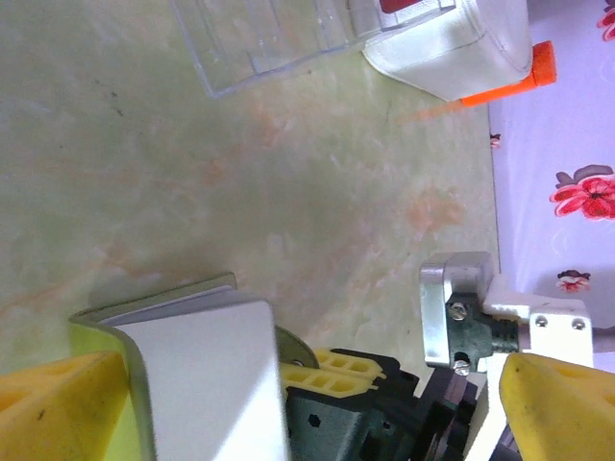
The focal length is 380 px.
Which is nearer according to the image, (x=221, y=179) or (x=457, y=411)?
(x=457, y=411)

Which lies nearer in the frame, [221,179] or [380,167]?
[221,179]

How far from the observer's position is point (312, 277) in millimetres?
246

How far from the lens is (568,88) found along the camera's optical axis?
0.607 metres

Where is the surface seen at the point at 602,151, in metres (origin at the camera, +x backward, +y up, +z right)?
(-0.575, 0.121, 0.454)

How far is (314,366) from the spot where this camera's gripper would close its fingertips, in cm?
10.0

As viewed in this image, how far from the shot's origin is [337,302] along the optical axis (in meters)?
0.265

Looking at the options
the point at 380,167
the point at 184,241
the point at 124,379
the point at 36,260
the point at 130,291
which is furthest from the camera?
the point at 380,167

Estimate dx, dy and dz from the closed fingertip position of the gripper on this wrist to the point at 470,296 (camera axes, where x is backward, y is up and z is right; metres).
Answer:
(-0.039, 0.006, 0.057)

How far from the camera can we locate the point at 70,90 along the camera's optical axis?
0.143 m

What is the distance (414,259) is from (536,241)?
38.2 cm

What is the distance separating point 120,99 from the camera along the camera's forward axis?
0.517 ft

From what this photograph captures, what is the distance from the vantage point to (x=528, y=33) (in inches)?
16.86

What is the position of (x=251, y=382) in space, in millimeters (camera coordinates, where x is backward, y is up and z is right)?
(-143, -58, -21)

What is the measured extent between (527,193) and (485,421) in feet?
1.952

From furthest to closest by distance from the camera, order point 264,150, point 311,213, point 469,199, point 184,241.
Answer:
1. point 469,199
2. point 311,213
3. point 264,150
4. point 184,241

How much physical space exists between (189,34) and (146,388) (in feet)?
0.542

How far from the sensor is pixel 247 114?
212 millimetres

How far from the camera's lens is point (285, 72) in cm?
23.9

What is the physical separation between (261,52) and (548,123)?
0.589 metres

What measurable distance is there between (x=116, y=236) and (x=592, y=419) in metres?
0.157

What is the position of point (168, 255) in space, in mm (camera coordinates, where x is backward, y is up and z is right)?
(-170, -12, -63)

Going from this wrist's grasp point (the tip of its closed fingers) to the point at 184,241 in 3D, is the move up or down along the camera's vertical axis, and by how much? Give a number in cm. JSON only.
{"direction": "up", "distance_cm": 2.4}

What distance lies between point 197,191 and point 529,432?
15.7 cm

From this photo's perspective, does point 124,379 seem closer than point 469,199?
Yes

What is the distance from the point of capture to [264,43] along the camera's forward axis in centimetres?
22.7

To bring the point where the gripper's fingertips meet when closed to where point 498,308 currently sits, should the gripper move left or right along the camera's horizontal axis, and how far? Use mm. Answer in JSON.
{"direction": "right", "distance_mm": 67}
